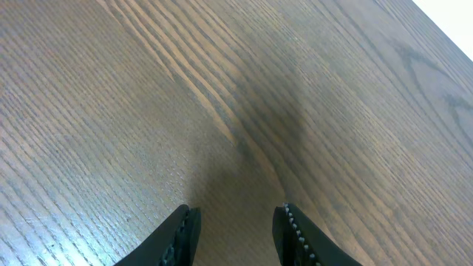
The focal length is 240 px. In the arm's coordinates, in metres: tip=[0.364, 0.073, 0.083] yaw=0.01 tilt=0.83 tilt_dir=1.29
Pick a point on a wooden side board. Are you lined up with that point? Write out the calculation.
Wooden side board: at (230, 106)
Where the gripper would land if lowered straight down: (199, 216)
Error right in the picture ≈ 0.023 m
Error up in the picture ≈ 0.093 m
Picture right, in the arm's axes = (cos(yaw), sin(yaw)) = (cos(0.01), sin(0.01)) = (1.000, 0.010)
Picture up, in the arm's axes = (-sin(yaw), cos(yaw)) = (-0.010, 1.000)
Move = error right × picture right + error up × picture up = 0.023 × (1.000, 0.010) + 0.093 × (-0.010, 1.000) = (0.022, 0.093) m
Goal = tip + move = (0.364, 0.073) + (0.022, 0.093) = (0.386, 0.166) m
Distance to move = √(0.022² + 0.093²) = 0.096 m
Lined up (within 0.02 m)? 0.096 ≥ 0.02, so no
